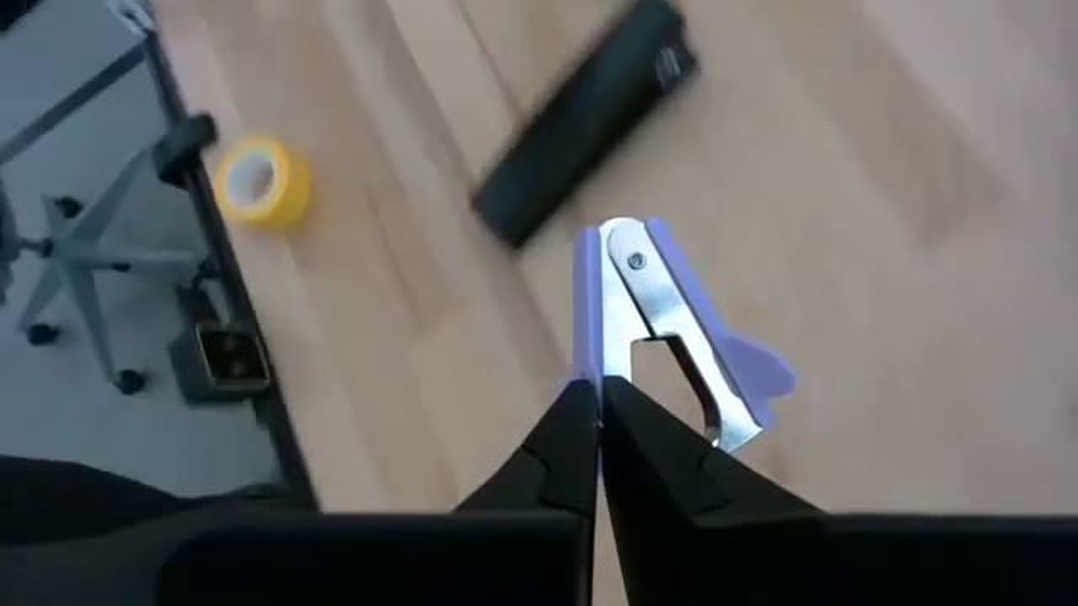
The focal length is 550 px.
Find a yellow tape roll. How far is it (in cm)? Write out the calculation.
Pixel: (263, 175)
Edge pixels: (218, 172), (310, 192)
Apparent span = sqrt((310 - 218)^2 + (192 - 172)^2) = 94 px
Actual span: about 6.5 cm
Depth = focal length * actual span / apparent span = 550 * 6.5 / 94 = 38.0 cm
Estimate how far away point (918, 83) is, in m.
0.28
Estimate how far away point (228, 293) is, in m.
0.39
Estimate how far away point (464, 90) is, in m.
0.36
